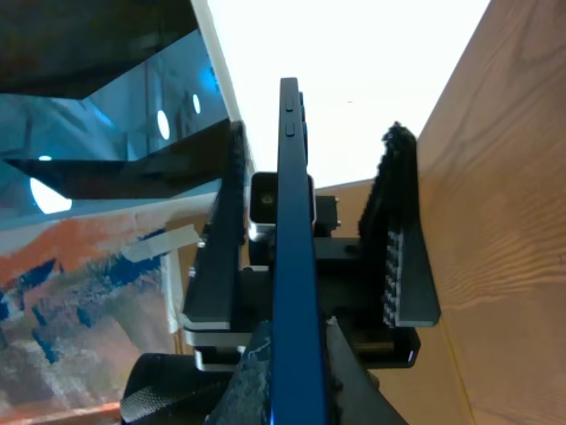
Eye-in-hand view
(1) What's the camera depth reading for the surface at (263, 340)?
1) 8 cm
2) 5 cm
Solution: 1) 8 cm
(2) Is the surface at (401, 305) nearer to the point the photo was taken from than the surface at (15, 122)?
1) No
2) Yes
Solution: 2) Yes
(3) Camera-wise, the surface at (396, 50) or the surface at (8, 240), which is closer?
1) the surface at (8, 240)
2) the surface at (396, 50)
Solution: 2) the surface at (396, 50)
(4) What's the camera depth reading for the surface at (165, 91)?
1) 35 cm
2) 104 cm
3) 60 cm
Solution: 3) 60 cm
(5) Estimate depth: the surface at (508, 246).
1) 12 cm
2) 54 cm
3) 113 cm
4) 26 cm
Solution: 2) 54 cm
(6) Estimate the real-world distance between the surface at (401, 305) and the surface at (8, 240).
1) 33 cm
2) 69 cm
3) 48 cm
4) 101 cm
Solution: 4) 101 cm
